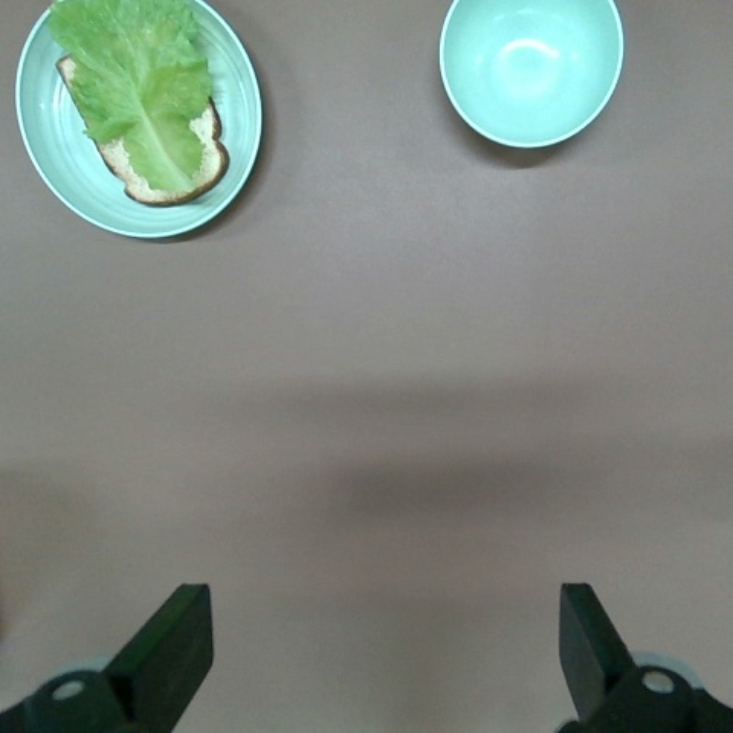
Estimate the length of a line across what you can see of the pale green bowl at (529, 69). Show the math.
True span ≈ 13.3 cm
Opposite edges: (440, 74), (620, 74)
Span in the image = 620 - 440 = 180 px
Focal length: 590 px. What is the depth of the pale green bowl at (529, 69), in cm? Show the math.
Distance = focal length × true span / span in the image = 590 × 13.3 / 180 = 43.6 cm
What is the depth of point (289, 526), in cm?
56.4
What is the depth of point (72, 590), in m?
0.58
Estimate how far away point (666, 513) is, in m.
0.55
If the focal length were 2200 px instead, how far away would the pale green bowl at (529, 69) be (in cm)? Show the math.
Distance = focal length × true span / span in the image = 2200 × 13.3 / 180 = 162.6 cm
